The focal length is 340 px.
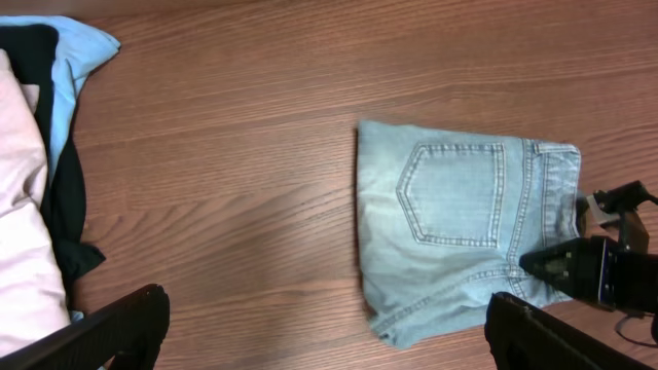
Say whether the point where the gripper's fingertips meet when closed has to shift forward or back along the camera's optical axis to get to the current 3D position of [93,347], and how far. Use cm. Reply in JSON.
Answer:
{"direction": "back", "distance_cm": 2.9}

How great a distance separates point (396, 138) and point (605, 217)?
245mm

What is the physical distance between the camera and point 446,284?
391mm

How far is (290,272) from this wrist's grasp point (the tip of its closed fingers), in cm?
32.9

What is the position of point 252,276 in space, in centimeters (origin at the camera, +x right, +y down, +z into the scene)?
(-9.6, 11.1, 40.7)

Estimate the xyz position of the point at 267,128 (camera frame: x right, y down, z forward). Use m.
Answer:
(-0.081, -0.074, 0.432)

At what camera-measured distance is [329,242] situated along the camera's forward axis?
16.60 inches

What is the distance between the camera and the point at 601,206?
0.367m

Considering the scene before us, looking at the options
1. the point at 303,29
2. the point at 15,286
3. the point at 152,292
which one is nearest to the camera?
the point at 152,292

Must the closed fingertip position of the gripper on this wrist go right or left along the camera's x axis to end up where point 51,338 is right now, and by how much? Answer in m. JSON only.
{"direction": "left", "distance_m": 0.052}

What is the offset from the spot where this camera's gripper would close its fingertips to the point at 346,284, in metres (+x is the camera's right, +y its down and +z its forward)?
(0.021, 0.089, 0.322)

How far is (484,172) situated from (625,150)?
253 millimetres

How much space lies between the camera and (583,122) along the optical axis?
1.568 feet

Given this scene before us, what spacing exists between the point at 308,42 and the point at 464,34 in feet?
0.736

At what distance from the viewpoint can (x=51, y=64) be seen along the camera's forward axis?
389 millimetres

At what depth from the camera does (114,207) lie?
40.1 cm

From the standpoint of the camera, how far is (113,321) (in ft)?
0.235

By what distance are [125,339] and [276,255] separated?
0.341m

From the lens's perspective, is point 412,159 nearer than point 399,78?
Yes

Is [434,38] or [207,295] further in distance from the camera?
[434,38]

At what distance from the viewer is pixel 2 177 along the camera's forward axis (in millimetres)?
330

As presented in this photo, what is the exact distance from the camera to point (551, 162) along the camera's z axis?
0.413 m

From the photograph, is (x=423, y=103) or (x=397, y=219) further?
(x=423, y=103)

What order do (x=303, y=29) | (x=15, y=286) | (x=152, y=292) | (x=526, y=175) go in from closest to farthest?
(x=152, y=292) → (x=15, y=286) → (x=526, y=175) → (x=303, y=29)

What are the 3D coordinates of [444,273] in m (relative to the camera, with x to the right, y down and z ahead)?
(0.136, 0.104, 0.396)

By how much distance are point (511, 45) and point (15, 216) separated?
64.7 cm

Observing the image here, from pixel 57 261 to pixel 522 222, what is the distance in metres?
0.540
